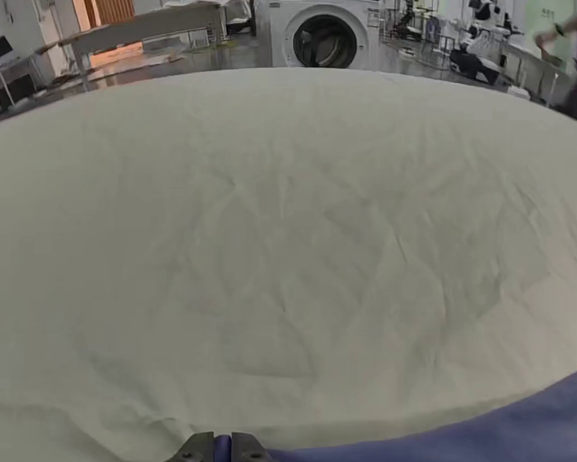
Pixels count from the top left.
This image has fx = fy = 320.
**Give me the direct distance from pixel column 277, row 66 to pixel column 32, row 94.
(1) 9.85 m
(2) 40.48 m
(3) 19.97 m
(4) 4.86 m**
(4) 4.86 m

**Give me the direct distance from pixel column 343, row 44 to pixel column 358, row 118.
(1) 2.59 m
(2) 1.61 m
(3) 4.17 m**
(2) 1.61 m

**Give me the direct distance from pixel column 130, row 62 to pixel column 159, row 154.
(1) 11.12 m
(2) 5.83 m**
(2) 5.83 m

**I'd like to know which is nearer the camera: pixel column 159, row 154 or pixel column 290, row 58.
(1) pixel column 159, row 154
(2) pixel column 290, row 58**
(1) pixel column 159, row 154

**Compute the depth of pixel column 277, row 66 in camera coordinates.
(1) 3.20 m
(2) 0.38 m
(3) 0.77 m
(4) 1.57 m**
(4) 1.57 m

**Can you tell how far pixel column 343, row 44 is from the camera?
(1) 1.62 m
(2) 0.76 m
(3) 3.48 m**
(1) 1.62 m

**In terms of depth, which comes first from the camera: pixel column 130, row 62 or pixel column 32, row 94?
(1) pixel column 130, row 62
(2) pixel column 32, row 94**
(2) pixel column 32, row 94

